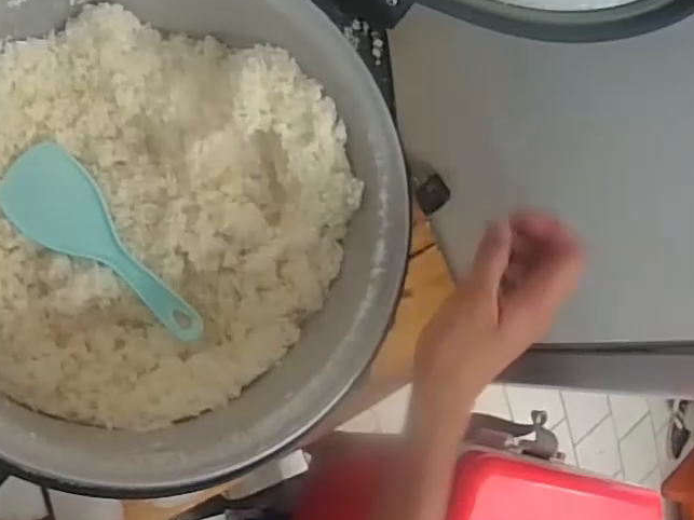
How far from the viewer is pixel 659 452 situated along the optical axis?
210.6 cm

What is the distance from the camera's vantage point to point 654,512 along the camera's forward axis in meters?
0.637

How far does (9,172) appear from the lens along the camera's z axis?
1.496ft

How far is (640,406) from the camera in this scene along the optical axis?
218.0cm

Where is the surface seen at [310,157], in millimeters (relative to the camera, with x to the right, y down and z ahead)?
(-23, -70, 460)

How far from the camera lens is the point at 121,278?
1.560ft

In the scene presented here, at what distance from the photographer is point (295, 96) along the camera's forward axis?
450 millimetres

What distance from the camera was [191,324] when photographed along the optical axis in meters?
0.491

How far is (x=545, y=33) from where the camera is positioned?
450mm

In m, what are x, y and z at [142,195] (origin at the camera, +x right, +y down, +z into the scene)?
(-0.156, -0.050, 0.490)

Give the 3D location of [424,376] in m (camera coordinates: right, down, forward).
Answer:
(0.049, 0.067, 0.398)

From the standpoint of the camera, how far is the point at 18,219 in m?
0.456
